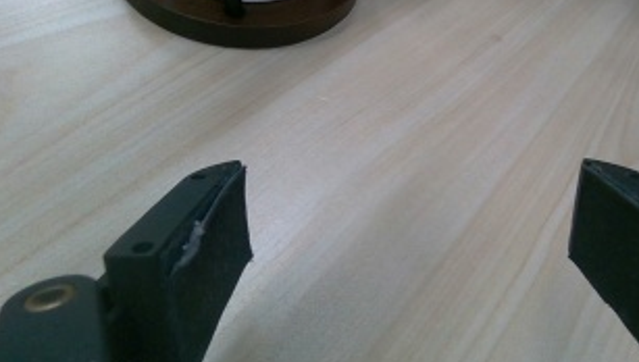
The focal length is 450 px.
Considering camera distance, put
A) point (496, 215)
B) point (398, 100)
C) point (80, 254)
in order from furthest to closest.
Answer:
point (398, 100) > point (496, 215) > point (80, 254)

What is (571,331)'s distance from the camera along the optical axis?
0.444 ft

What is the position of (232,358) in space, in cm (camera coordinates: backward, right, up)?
(-12.0, -2.2, -4.5)

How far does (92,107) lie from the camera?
0.510 ft

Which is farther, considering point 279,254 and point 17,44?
point 17,44

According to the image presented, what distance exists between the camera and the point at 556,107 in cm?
19.0

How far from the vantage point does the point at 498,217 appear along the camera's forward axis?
0.507 feet

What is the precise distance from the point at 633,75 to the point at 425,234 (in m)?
0.158

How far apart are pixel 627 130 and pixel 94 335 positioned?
0.216 meters

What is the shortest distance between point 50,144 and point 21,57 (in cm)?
4.0

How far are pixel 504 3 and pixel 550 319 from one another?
16.8 centimetres

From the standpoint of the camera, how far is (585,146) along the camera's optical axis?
0.589 ft

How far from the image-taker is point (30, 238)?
130mm

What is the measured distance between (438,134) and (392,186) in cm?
3.3

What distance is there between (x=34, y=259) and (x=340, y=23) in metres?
0.142

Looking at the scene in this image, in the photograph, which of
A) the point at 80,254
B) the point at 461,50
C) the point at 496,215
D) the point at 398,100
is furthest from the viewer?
the point at 461,50

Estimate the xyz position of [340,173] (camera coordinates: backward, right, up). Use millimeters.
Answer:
(-155, 8, 3)

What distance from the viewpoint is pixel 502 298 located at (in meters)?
0.138

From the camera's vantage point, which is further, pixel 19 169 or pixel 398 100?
pixel 398 100

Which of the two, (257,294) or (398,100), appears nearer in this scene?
(257,294)

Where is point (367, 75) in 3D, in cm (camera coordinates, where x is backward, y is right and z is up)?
(-18.3, 2.0, 4.3)

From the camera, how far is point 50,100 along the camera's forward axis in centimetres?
15.4

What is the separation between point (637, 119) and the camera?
0.194 m
